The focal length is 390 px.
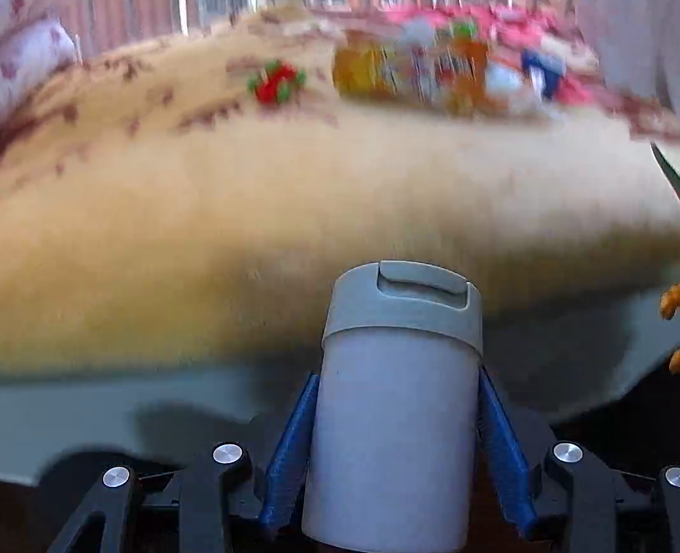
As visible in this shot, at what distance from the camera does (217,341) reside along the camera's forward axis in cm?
17.6

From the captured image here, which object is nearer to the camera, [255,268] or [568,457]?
[568,457]

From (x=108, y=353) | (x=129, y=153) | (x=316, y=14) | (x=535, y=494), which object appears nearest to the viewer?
(x=535, y=494)

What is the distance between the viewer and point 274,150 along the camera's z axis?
23.8 centimetres

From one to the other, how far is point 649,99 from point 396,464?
2.494 ft

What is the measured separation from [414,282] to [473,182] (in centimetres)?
12.1

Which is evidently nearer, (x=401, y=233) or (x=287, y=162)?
(x=401, y=233)

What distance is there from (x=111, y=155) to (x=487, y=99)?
31.4 cm

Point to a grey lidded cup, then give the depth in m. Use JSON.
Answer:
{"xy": [400, 413], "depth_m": 0.088}

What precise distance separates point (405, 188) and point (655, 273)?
0.19m

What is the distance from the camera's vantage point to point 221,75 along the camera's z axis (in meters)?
0.39

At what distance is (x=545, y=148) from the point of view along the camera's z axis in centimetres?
24.8

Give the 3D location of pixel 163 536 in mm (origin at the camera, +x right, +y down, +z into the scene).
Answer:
(-42, 56, 66)

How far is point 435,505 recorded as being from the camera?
0.256 feet

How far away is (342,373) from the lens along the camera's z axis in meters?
0.10

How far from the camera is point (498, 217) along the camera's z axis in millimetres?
188

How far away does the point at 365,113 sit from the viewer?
0.30 m

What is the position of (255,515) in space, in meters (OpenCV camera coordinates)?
(-0.018, 0.045, 0.063)
